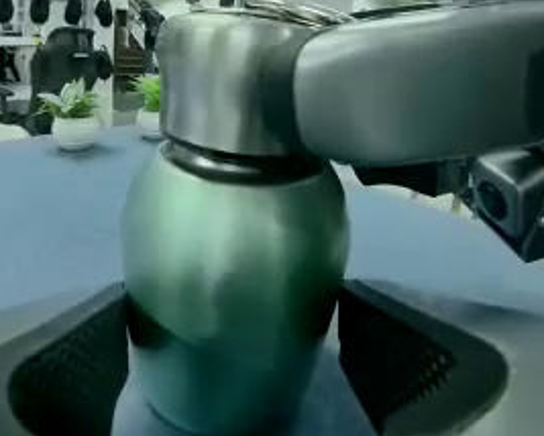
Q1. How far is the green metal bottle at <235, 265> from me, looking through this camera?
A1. 8.3 cm

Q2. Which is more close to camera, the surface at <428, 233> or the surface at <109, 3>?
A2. the surface at <428, 233>

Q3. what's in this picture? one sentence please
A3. a shiny green metal container with a silver top and a grey handle sits between two dark gripper fingers, with a blue tabletop and potted plants behind it.

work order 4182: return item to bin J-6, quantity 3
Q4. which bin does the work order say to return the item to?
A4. bin J-6

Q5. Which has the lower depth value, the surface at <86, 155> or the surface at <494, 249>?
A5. the surface at <494, 249>

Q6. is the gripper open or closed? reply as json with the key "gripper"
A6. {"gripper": "open"}

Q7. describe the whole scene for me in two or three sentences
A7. a rounded green metal container with a silver top and a big grey handle fills the middle of the view, with a dark gripper finger on each side. behind it is a blue tabletop with small leafy plants in white pots. further back on the left there's a black office chair and some dark items hanging up.

